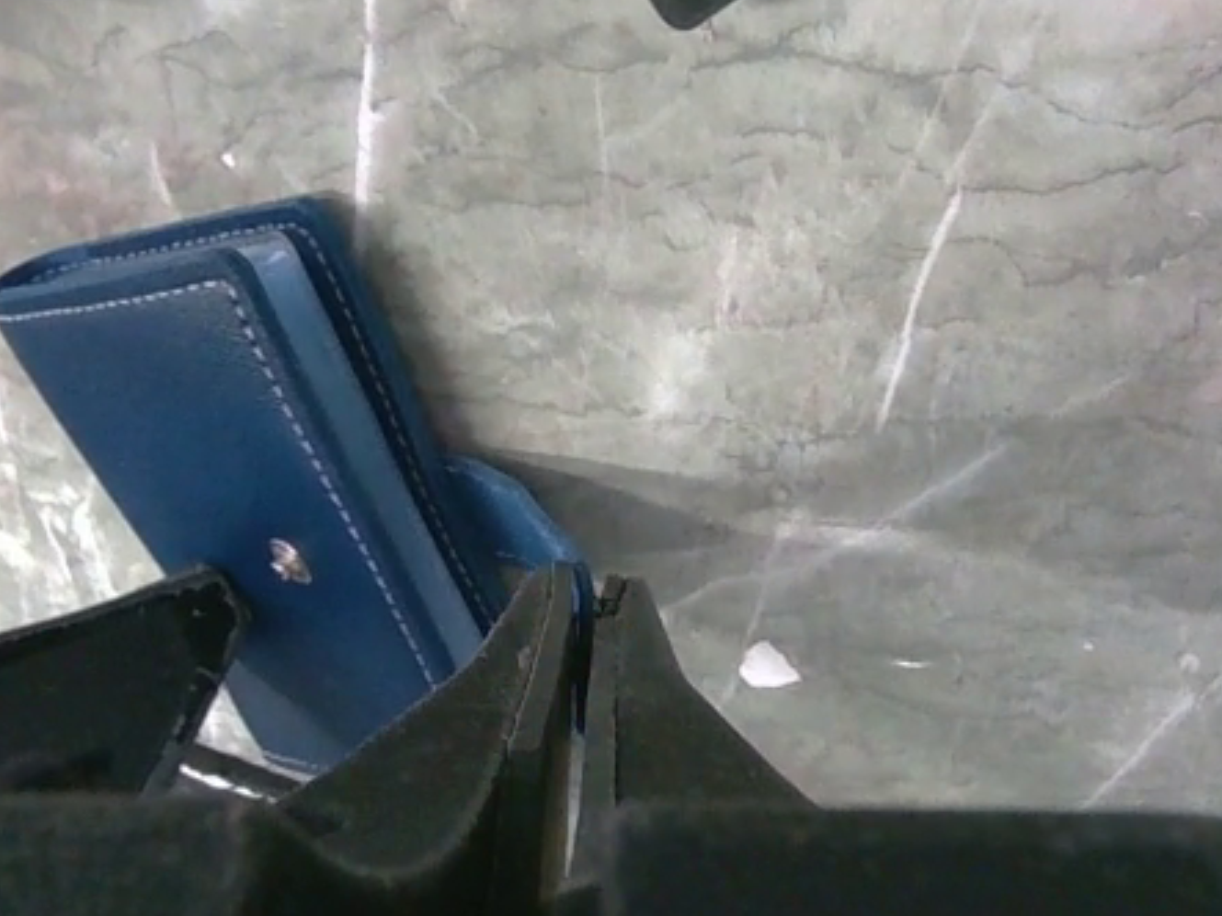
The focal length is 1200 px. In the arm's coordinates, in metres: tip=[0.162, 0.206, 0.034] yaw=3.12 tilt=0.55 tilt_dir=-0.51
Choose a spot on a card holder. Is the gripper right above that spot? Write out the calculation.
Card holder: pixel (197, 329)
Spot straight below the gripper: (684, 487)
Error right in the picture ≈ -0.064 m
Error up in the picture ≈ 0.019 m
Picture right, in the arm's axes = (cos(yaw), sin(yaw)) = (cos(3.12), sin(3.12)) = (-1.000, 0.022)
Picture up, in the arm's axes = (-sin(yaw), cos(yaw)) = (-0.022, -1.000)
Move = error right * picture right + error up * picture up = -0.064 * (-1.000, 0.022) + 0.019 * (-0.022, -1.000) = (0.064, -0.020) m
Goal = tip + move = (0.162, 0.206) + (0.064, -0.020) = (0.226, 0.186) m
Distance to move = sqrt(0.064^2 + (-0.020)^2) = 0.067 m
Lined up (within 0.02 m)? 0.067 >= 0.02, so no
